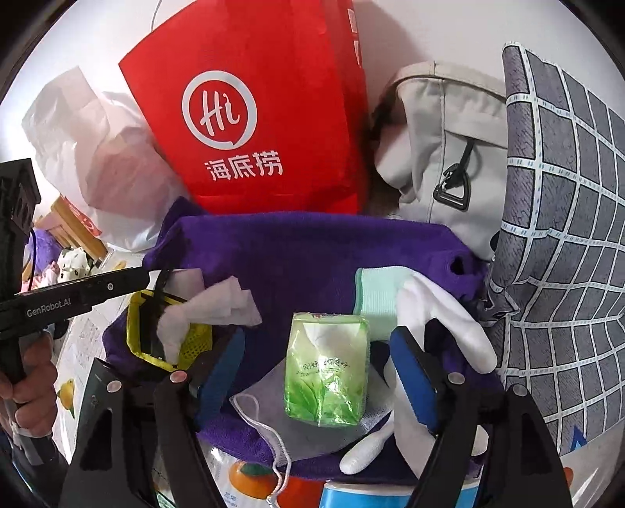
**Question:** Using depth, how far is the spot at pixel x=121, y=289 from the spot at pixel x=377, y=152?
**Answer:** 25.6 cm.

**Question:** Using depth, how far is the spot at pixel x=333, y=94 from the spot at pixel x=415, y=127?
**Answer:** 7.3 cm.

**Question:** Using depth, how far is the spot at pixel x=268, y=255 from the spot at pixel x=320, y=440?
**Answer:** 18.7 cm.

**Question:** Which would the camera see as farther away: the spot at pixel x=320, y=440 or the spot at pixel x=333, y=94?
**Answer:** The spot at pixel x=333, y=94.

**Question:** How much distance separates the camera from the spot at pixel x=415, y=127?
**Answer:** 16.5 cm.

**Question:** Say whether the spot at pixel x=361, y=201 is located less than 10 cm from the camera that shot this.
**Answer:** No.

**Question:** Could you check if the spot at pixel x=268, y=255 is closer to the camera than 20 cm?
**Answer:** No.

